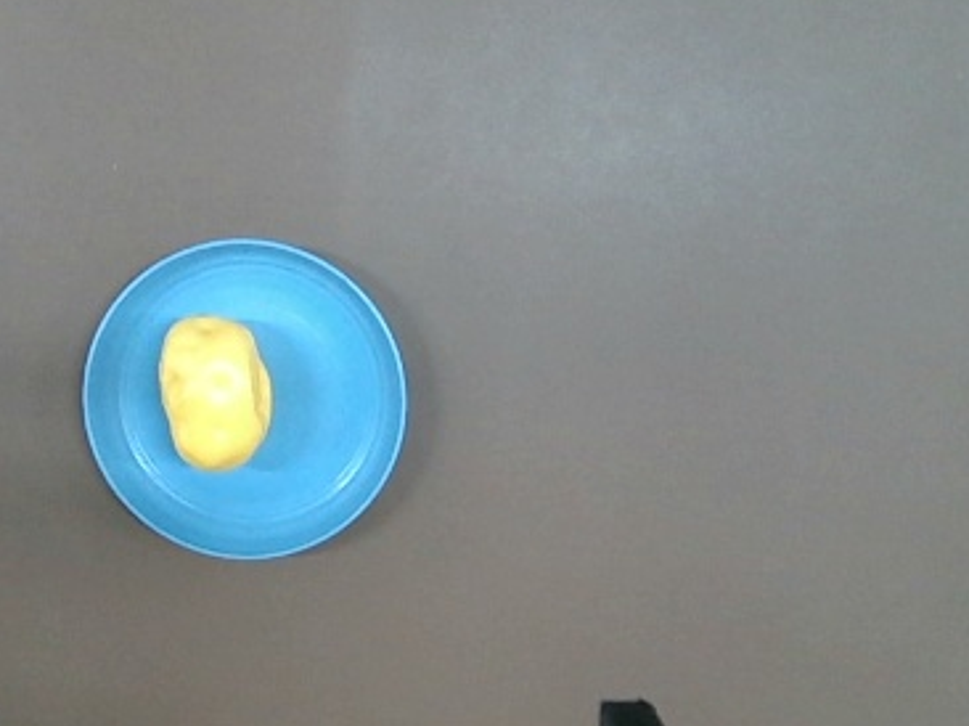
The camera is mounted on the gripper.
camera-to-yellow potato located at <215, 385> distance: 58.9 cm
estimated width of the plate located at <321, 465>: 20.1 cm
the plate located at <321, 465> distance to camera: 64.6 cm
